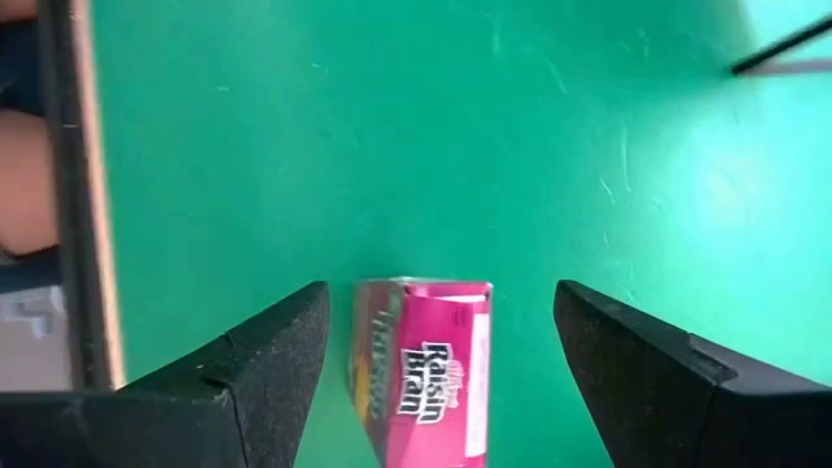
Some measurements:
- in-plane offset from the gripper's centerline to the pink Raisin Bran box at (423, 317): Left 1cm / down 3cm.
